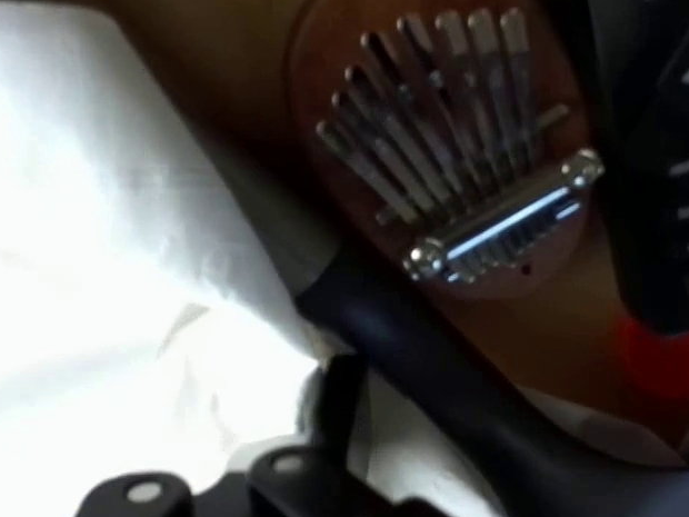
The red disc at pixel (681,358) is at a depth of 18.3 centimetres.
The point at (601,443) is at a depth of 18.8 centimetres.
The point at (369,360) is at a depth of 15.1 centimetres.
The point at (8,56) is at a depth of 12.4 centimetres.
